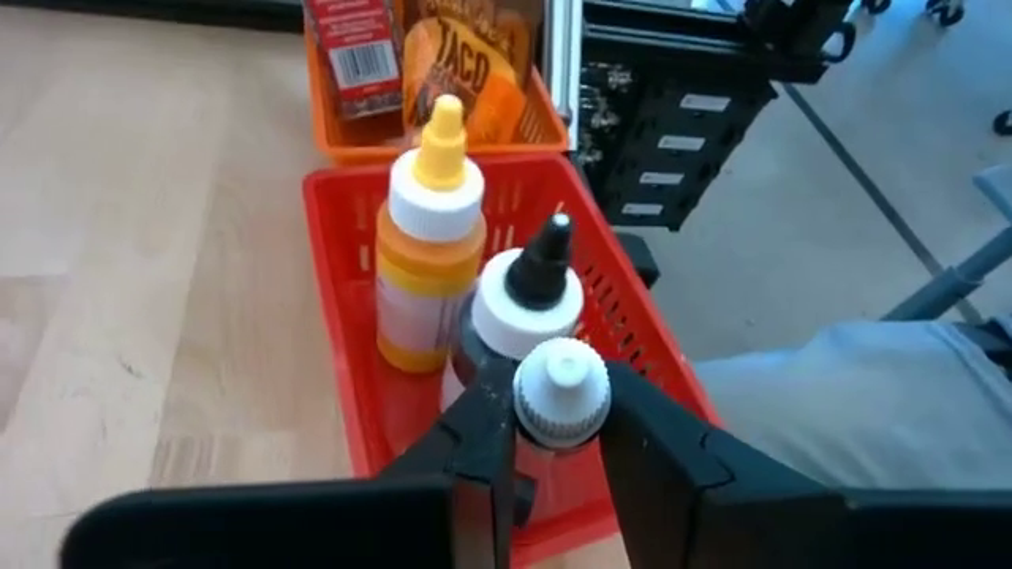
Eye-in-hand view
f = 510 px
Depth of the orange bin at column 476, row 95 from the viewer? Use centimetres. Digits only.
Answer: 22.1
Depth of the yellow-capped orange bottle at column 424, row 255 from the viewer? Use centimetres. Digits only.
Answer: 15.3
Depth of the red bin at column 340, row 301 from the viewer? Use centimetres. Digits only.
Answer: 16.8
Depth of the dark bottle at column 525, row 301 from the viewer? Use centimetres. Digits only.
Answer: 12.6
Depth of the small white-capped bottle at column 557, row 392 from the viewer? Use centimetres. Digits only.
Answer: 8.5
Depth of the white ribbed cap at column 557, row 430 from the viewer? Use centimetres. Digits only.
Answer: 8.6
